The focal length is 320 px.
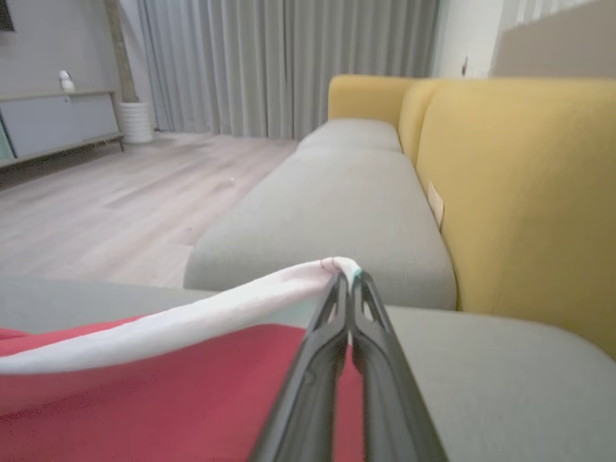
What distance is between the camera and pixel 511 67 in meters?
1.265

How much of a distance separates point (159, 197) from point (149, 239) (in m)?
0.535

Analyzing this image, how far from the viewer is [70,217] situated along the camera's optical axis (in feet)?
5.551

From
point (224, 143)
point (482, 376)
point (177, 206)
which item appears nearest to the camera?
point (482, 376)

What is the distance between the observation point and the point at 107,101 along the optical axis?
277.2cm

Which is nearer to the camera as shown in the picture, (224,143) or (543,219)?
(543,219)

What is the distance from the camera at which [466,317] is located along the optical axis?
0.423 m

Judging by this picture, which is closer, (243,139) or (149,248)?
(149,248)

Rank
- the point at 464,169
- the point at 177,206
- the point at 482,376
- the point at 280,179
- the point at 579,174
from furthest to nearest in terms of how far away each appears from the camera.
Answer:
1. the point at 177,206
2. the point at 280,179
3. the point at 464,169
4. the point at 579,174
5. the point at 482,376

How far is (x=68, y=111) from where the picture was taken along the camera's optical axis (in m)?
2.437

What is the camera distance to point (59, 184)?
216.9 centimetres

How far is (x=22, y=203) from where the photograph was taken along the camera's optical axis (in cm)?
186.8

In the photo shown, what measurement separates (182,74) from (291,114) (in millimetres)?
1251

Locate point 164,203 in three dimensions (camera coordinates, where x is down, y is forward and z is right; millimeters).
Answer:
(-146, 1852, -781)

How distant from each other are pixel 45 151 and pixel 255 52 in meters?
2.167

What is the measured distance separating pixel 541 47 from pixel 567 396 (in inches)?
47.26

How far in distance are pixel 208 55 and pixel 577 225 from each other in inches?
156.41

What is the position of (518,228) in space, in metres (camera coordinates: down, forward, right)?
(-0.006, 0.456, 0.327)

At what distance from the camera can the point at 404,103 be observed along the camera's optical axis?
224.9 centimetres

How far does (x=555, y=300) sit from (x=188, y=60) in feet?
13.479

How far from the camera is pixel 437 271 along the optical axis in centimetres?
59.7

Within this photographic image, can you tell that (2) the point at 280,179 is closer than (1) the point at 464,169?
No

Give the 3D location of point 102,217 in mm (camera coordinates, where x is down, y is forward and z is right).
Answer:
(-61, 1678, -1004)
